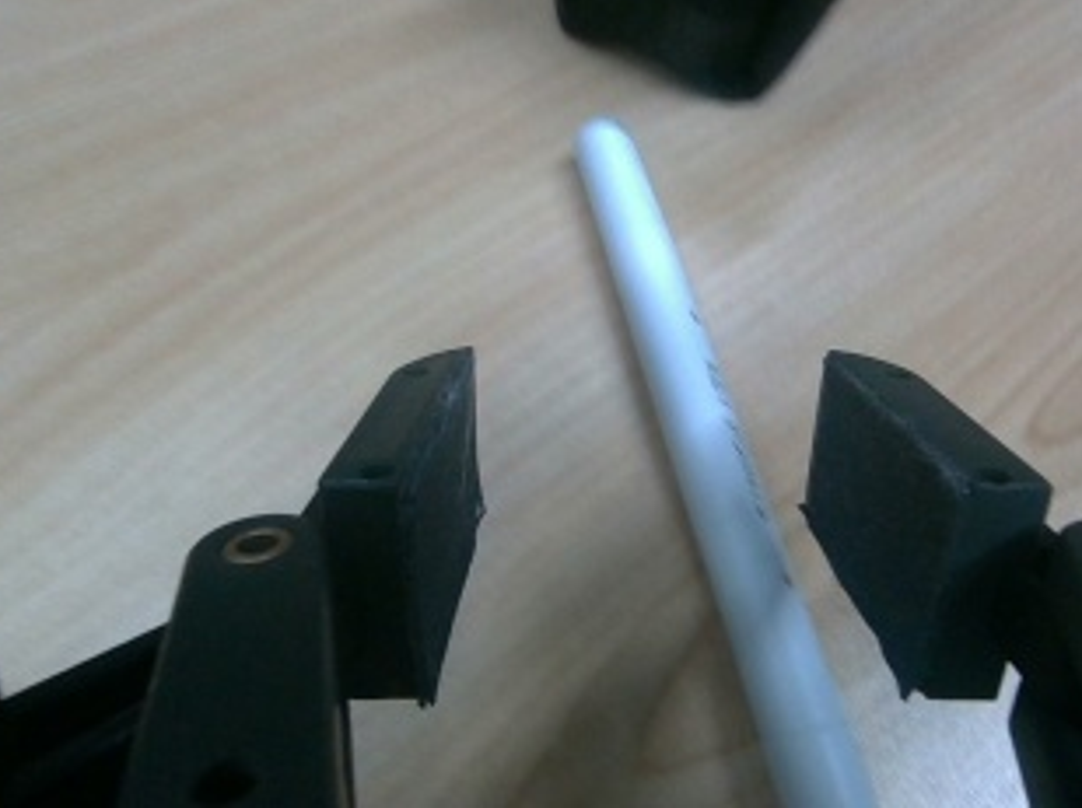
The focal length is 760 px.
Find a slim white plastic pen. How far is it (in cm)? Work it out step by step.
Pixel: (702, 431)
Endpoints: (679, 483), (748, 458)
Apparent size = √((748 − 679)² + (483 − 458)²) = 73 px
True size ≈ 1.2 cm
Distance from the camera = focal length × true size ÷ apparent size = 760 × 1.2 ÷ 73 = 12.5 cm
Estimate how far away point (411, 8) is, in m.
0.189
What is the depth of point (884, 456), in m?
0.086
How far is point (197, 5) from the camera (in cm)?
19.0
